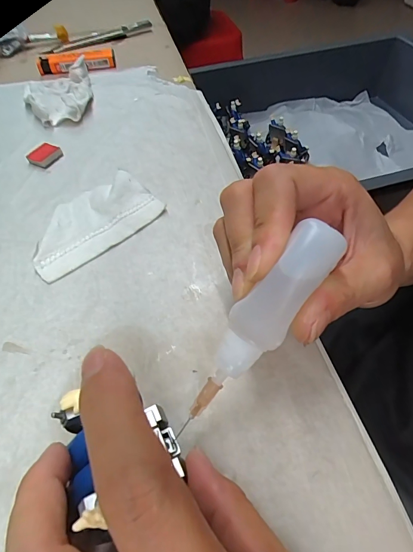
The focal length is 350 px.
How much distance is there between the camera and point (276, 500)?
0.13 metres

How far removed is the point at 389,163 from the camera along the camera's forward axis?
2.146ft

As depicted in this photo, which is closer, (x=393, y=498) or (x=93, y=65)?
(x=393, y=498)

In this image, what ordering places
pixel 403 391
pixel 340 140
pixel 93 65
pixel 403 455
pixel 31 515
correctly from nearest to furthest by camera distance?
1. pixel 31 515
2. pixel 403 455
3. pixel 403 391
4. pixel 93 65
5. pixel 340 140

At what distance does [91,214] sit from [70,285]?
0.184 ft

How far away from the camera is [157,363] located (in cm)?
17.0

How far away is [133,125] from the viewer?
0.984 feet

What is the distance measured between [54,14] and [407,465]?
0.88 m

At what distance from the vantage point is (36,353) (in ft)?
0.57

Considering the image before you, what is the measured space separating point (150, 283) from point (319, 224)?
107 millimetres

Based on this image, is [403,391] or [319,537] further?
[403,391]

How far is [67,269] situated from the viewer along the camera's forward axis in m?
0.20

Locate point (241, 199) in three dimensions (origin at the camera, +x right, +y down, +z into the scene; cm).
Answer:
(1.4, -3.1, 14.3)

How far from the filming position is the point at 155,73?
0.36m

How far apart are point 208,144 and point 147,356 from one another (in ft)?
0.61

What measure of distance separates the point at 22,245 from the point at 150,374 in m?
0.12

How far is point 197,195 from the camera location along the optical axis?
0.24m

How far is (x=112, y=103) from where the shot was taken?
326mm

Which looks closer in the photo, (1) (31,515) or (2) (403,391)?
(1) (31,515)

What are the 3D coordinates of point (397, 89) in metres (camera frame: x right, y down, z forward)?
(0.438, -0.426, 0.809)

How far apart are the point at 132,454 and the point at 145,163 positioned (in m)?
0.23

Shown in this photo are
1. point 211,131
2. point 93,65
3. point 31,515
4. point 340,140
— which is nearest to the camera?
point 31,515

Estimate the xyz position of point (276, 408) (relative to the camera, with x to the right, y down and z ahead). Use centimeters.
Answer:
(3.1, 6.0, 15.5)
